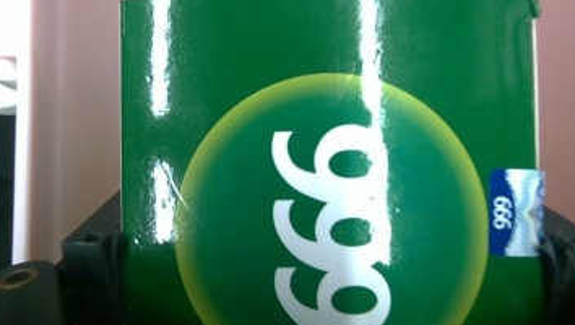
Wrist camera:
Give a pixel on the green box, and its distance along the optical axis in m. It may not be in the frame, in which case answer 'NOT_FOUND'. (327,174), 0.063 meters
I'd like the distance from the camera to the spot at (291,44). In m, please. ~0.062 meters
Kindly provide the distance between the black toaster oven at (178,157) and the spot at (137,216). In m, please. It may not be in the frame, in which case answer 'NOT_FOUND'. NOT_FOUND
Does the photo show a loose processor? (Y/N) N
